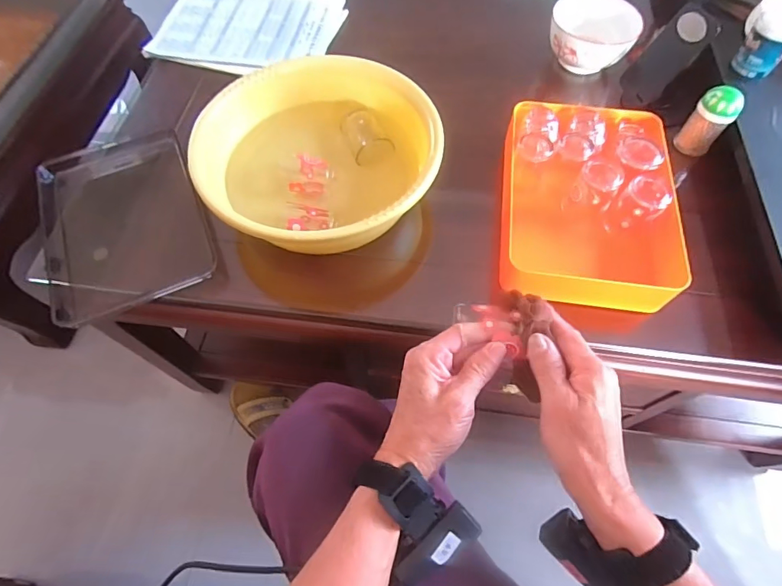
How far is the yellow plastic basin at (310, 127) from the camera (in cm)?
55.2
